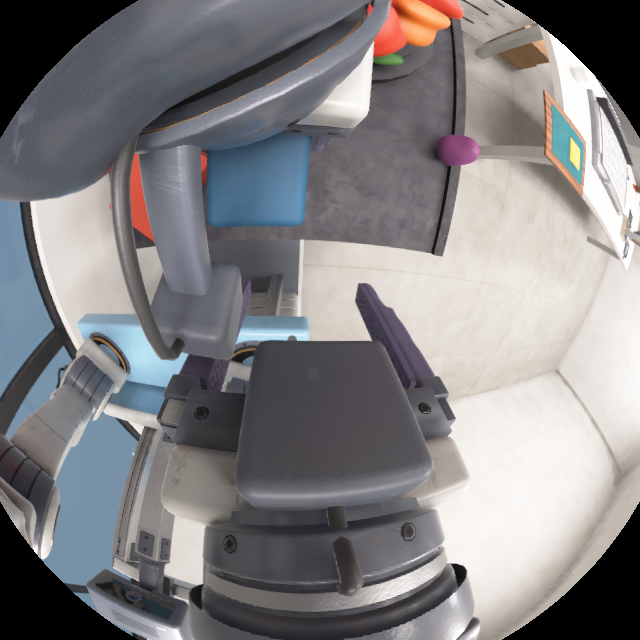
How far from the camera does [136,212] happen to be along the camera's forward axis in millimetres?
329

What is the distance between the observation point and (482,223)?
3.978 ft

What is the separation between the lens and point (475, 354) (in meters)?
1.998

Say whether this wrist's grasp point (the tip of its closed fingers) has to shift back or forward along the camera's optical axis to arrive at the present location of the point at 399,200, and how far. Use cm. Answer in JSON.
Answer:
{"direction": "forward", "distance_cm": 26.9}

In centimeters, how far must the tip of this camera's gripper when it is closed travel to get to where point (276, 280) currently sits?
91.8

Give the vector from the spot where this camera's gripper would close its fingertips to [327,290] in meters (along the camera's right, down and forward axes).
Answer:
(0.061, -0.171, 1.279)

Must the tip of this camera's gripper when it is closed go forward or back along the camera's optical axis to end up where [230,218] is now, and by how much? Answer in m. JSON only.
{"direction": "back", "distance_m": 0.074}

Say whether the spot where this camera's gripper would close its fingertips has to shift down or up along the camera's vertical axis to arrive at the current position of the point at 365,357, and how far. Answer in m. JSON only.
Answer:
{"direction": "down", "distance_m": 0.031}

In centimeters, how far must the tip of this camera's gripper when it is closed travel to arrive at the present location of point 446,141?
46.3

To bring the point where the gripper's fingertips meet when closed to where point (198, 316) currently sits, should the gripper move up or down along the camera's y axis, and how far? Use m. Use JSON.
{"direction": "down", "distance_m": 0.022}

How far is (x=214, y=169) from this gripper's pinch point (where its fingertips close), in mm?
107

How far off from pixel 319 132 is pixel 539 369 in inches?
193.35

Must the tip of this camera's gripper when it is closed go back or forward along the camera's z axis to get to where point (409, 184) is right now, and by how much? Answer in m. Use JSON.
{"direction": "forward", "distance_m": 0.247}

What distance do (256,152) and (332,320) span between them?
59.57 inches

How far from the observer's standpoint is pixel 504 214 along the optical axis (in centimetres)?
116.1

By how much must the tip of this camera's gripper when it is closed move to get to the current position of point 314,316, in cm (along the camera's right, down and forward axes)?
(-2.7, -0.2, 138.4)

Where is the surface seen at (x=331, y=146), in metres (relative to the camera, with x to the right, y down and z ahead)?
(0.024, -0.360, 0.362)

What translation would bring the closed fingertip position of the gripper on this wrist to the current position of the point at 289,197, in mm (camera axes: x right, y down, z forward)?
(-2, -34, -76)

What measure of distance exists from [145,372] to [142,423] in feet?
0.399

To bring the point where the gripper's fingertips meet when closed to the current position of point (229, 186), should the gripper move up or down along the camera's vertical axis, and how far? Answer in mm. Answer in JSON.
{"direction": "up", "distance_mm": 40}
